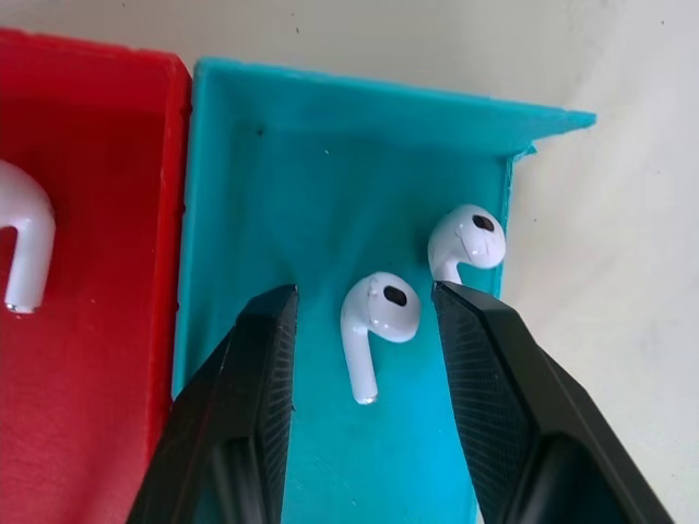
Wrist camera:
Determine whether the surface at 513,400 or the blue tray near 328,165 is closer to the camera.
the surface at 513,400
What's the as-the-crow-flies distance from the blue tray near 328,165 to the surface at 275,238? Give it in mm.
23mm
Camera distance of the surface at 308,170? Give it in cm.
11.1cm
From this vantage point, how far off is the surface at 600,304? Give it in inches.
5.2in
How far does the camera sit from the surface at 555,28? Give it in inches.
5.0in
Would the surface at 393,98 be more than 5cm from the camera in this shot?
yes
